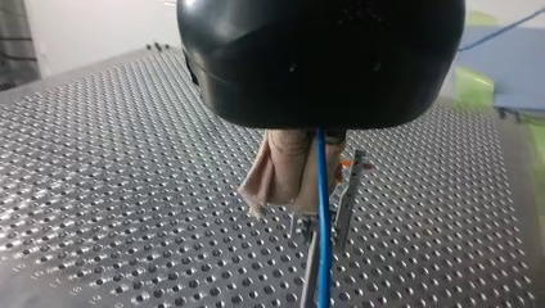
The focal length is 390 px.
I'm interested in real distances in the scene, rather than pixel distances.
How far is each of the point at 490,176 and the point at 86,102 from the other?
2.019ft

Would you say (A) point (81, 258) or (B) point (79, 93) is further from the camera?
(B) point (79, 93)

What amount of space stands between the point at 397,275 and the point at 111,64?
0.70 metres

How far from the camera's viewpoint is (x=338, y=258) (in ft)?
1.21

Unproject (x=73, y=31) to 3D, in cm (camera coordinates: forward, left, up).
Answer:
(163.8, 84.9, 56.4)

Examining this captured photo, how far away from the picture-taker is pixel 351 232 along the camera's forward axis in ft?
1.33

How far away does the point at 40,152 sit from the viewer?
1.618 feet

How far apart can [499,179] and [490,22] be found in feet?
2.78

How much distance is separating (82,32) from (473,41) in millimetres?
1464

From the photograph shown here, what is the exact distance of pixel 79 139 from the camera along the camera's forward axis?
1.737ft

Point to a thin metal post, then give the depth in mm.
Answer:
[347,198], 203 mm

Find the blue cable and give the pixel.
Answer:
(321,225)

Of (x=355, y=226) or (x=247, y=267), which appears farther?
(x=355, y=226)

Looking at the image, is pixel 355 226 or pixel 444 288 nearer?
pixel 444 288

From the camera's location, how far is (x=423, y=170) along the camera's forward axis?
1.725 feet

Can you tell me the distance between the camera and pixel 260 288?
33.2 centimetres

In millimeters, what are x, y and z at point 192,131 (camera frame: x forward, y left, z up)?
(575, 125, 51)

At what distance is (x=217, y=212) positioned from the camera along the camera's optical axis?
415 mm

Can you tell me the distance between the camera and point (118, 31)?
5.082ft
